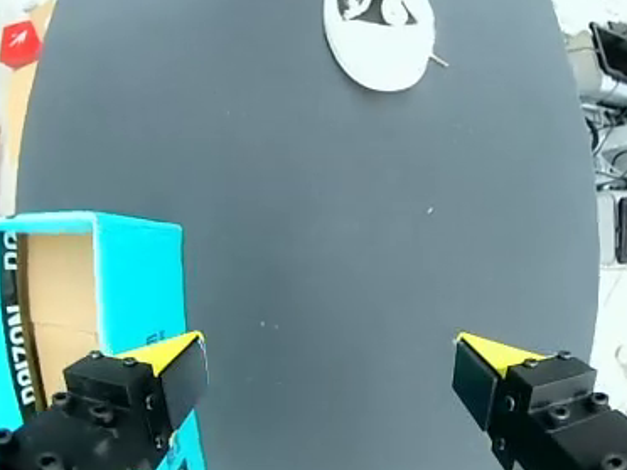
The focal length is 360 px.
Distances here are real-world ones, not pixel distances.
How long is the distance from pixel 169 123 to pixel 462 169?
29.3cm

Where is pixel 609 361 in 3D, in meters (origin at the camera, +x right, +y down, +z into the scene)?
(1.288, 0.592, 1.096)

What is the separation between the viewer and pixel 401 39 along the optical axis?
27.1 cm

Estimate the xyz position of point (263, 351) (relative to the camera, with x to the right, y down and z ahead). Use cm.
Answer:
(-4.7, 11.0, 32.2)

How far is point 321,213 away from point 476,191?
0.505ft

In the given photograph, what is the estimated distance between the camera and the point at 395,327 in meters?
0.322

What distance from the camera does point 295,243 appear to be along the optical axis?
1.054ft

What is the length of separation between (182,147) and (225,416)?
27.1 cm

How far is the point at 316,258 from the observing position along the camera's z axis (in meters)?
0.321

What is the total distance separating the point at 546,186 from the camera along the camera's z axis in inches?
12.69

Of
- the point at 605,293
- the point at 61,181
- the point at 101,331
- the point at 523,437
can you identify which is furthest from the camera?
the point at 605,293

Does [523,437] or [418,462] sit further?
[418,462]

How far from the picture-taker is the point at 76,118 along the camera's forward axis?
32.1 cm

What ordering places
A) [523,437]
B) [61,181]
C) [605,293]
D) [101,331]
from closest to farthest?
1. [523,437]
2. [101,331]
3. [61,181]
4. [605,293]

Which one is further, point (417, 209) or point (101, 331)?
point (417, 209)

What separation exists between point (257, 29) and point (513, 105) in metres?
0.285

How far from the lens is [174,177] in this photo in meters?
0.321

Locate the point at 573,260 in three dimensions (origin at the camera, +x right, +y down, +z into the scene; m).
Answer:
(0.291, 0.033, 0.322)

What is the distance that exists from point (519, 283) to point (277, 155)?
0.276m

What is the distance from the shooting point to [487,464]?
322 millimetres

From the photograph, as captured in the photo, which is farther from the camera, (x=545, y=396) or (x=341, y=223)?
(x=341, y=223)

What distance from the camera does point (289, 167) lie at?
321 millimetres

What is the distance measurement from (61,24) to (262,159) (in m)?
0.356
